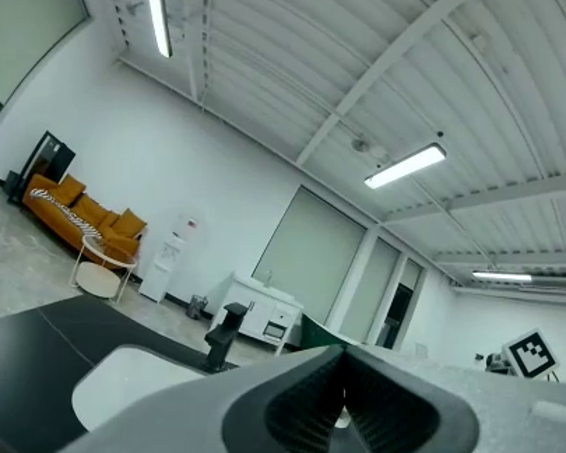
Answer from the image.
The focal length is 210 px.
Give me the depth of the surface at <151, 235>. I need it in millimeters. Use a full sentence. Along the camera's viewing axis, the surface at <151, 235> is 3066 mm out.
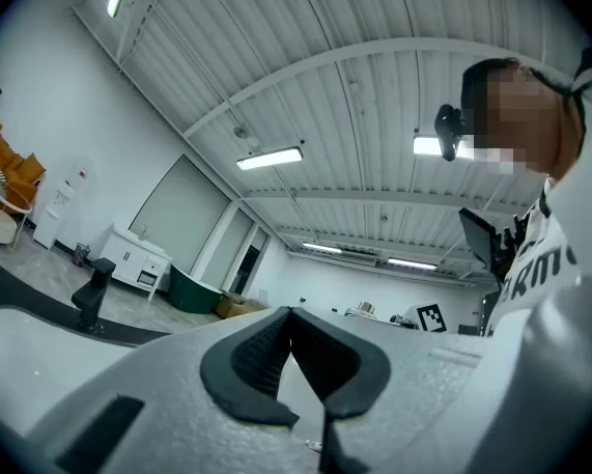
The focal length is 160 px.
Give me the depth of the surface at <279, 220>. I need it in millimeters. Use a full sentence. Along the camera's viewing axis, the surface at <279, 220> is 4644 mm out.
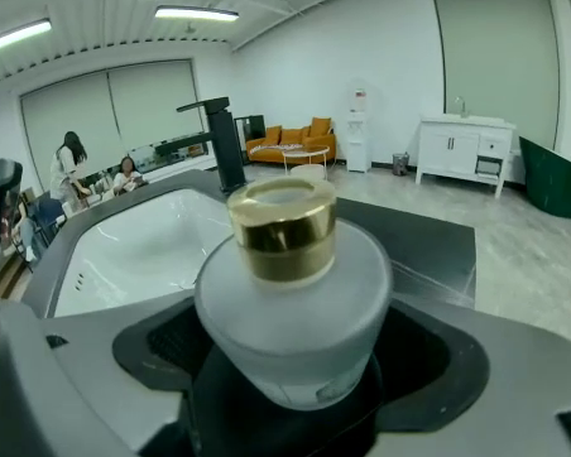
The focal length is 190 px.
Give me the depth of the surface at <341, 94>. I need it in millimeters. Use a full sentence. Along the camera's viewing axis, the surface at <341, 94> is 2499 mm out.
